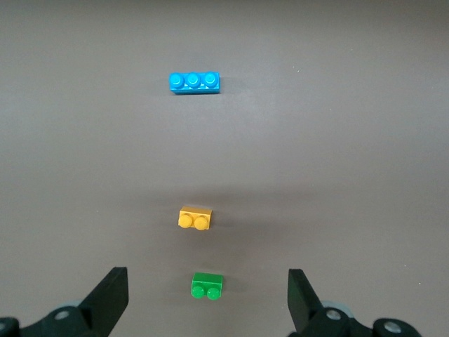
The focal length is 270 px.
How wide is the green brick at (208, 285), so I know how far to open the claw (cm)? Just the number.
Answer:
6.4
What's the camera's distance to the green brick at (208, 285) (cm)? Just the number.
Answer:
56.4
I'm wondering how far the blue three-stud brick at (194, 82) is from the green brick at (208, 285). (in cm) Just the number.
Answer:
40.8
